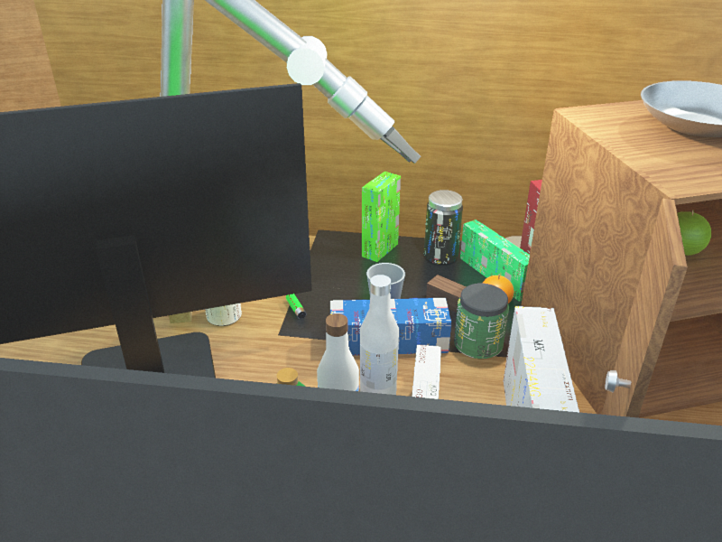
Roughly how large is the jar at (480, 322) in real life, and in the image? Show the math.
Real span ≈ 13.1 cm
Endpoints: (477, 358), (485, 284)
Span in the image = √((485 - 477)² + (358 - 284)²) = 74 px
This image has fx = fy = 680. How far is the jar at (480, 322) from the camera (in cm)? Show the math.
Distance from the camera = focal length · real span / span in the image = 680 · 13.1 / 74 = 120.4 cm
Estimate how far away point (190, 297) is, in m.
1.10
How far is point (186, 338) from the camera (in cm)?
123.4
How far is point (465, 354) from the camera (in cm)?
120.3
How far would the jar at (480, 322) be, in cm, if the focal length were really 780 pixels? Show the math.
Distance from the camera = focal length · real span / span in the image = 780 · 13.1 / 74 = 138.1 cm
